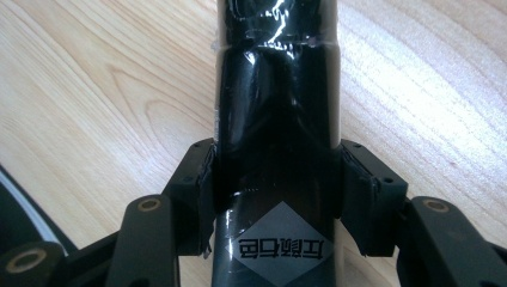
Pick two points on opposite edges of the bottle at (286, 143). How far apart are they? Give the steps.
Actual size: about 3.9 cm
Edges: (216, 142), (339, 144)
Apparent size = sqrt((339 - 216)^2 + (144 - 142)^2) = 123 px
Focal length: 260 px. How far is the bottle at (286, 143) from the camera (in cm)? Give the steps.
Distance = focal length * actual size / apparent size = 260 * 3.9 / 123 = 8.2 cm
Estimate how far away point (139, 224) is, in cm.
6.0
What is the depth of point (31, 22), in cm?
15.3
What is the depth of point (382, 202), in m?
0.07
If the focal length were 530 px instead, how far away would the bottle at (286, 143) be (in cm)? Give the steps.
Distance = focal length * actual size / apparent size = 530 * 3.9 / 123 = 16.8 cm
